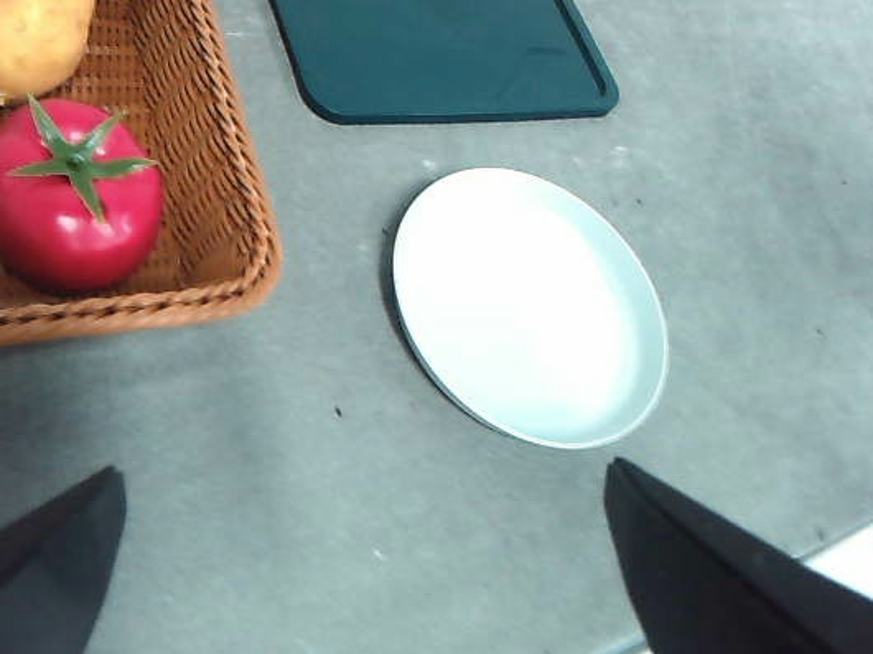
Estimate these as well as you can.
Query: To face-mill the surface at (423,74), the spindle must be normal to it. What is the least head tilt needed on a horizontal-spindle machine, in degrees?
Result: 89
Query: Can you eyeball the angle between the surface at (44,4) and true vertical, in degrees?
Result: 62
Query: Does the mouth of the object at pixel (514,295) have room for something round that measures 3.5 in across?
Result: Yes.
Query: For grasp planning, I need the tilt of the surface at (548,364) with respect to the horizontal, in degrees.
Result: 1
